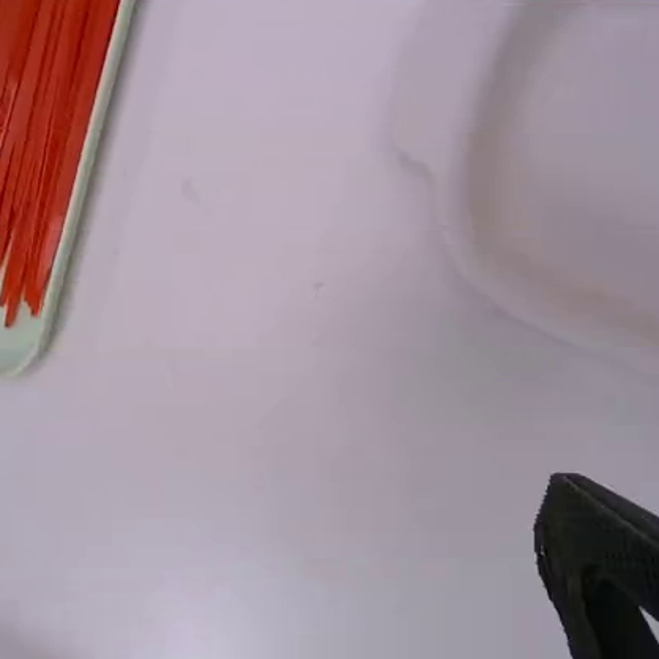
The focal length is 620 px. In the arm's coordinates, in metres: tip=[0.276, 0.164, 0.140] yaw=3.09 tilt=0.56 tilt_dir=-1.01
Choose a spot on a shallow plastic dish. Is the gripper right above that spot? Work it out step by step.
Shallow plastic dish: at (615, 188)
Spot straight below the gripper: (387, 368)
Error right in the picture ≈ 0.084 m
Error up in the picture ≈ 0.070 m
Picture right, in the arm's axes = (cos(yaw), sin(yaw)) = (cos(3.09), sin(3.09)) = (-0.999, 0.052)
Picture up, in the arm's axes = (-sin(yaw), cos(yaw)) = (-0.052, -0.999)
Move = error right × picture right + error up × picture up = 0.084 × (-0.999, 0.052) + 0.070 × (-0.052, -0.999) = (-0.088, -0.066) m
New position = tip + move = (0.276, 0.164) + (-0.088, -0.066) = (0.188, 0.098) m
Distance to move = √((-0.088)² + (-0.066)²) = 0.110 m
Lined up (within 0.02 m)? 0.110 ≥ 0.02, so no
